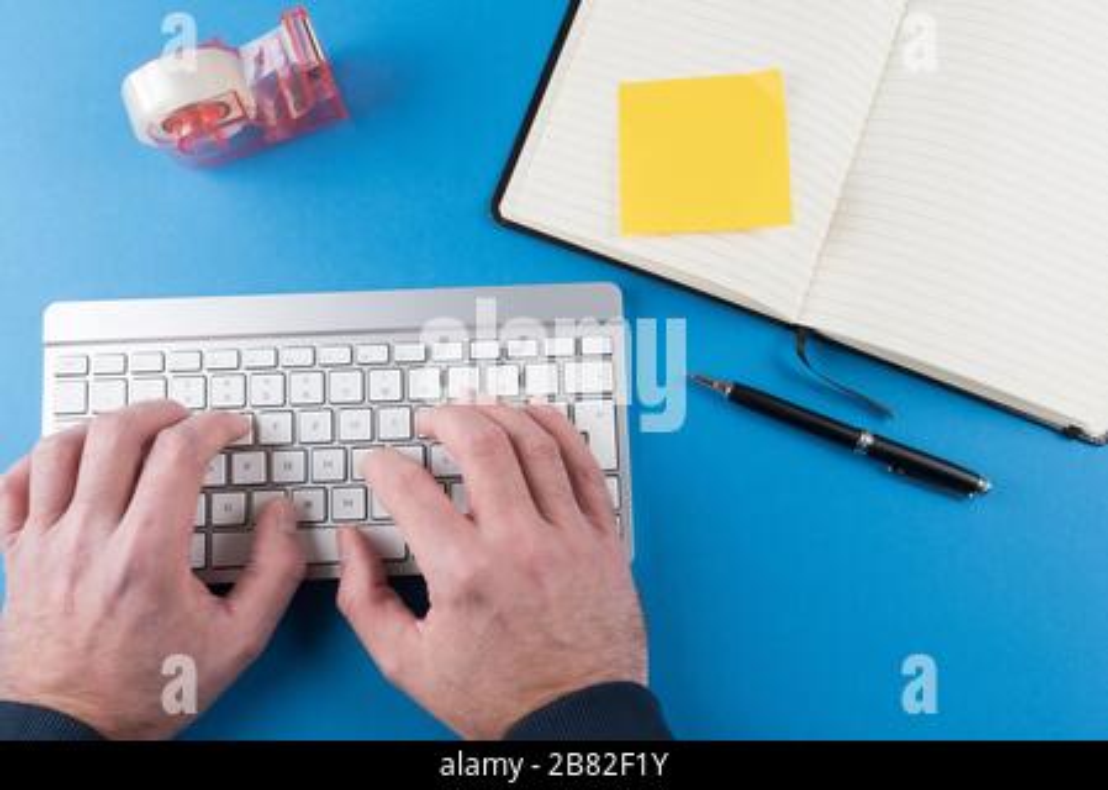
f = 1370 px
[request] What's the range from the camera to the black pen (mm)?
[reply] Measured from the camera, the black pen is 635 mm away.
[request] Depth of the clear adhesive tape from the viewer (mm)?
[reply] The clear adhesive tape sits 618 mm from the camera.
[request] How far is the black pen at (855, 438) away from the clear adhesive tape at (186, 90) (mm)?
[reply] Going straight from the black pen at (855, 438) to the clear adhesive tape at (186, 90) covers 343 mm.
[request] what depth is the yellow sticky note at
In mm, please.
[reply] The yellow sticky note has a depth from the camera of 645 mm.
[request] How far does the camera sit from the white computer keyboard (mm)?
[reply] From the viewpoint of this photo, the white computer keyboard is 620 mm away.
